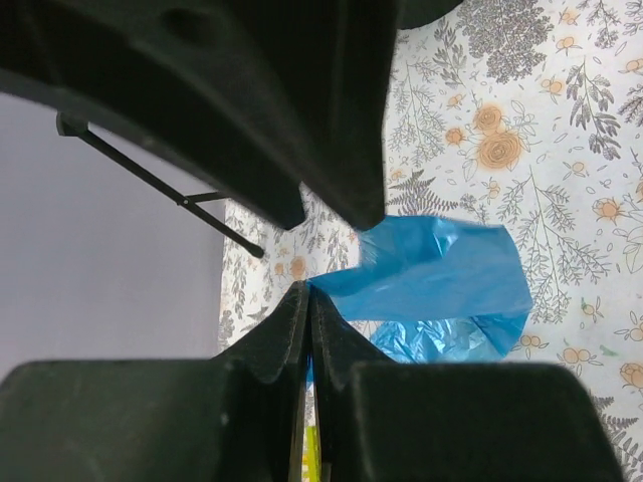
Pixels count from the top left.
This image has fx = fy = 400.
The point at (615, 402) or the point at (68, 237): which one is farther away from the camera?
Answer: point at (68, 237)
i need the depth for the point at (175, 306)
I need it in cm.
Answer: 63
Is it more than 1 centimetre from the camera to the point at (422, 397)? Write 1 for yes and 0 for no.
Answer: 1
